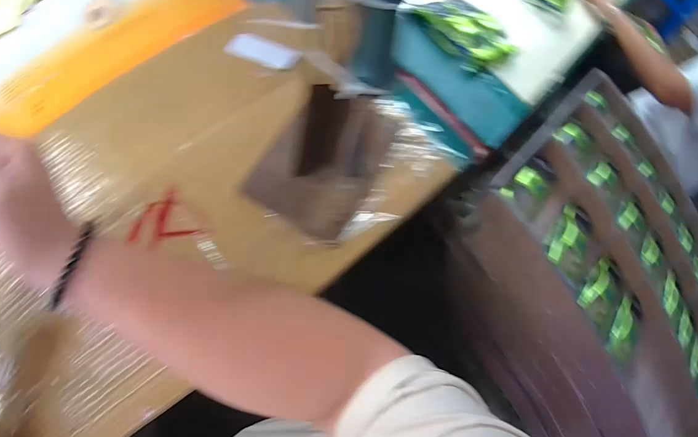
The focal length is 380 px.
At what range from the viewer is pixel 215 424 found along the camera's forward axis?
504 millimetres

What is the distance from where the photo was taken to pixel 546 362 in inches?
18.92

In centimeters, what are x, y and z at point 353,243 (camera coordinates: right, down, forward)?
(0.4, 2.2, 33.6)

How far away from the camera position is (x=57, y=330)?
0.245m

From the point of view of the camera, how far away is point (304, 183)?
0.328 m

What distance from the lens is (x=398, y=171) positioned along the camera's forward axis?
0.372 m

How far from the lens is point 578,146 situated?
0.466m

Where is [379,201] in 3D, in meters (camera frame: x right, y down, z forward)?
(0.029, -0.016, 0.356)

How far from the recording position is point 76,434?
0.224 meters

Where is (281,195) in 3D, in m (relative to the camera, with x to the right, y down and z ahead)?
(-0.058, -0.020, 0.325)

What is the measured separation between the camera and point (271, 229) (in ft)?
1.052

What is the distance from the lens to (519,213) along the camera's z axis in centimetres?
39.6
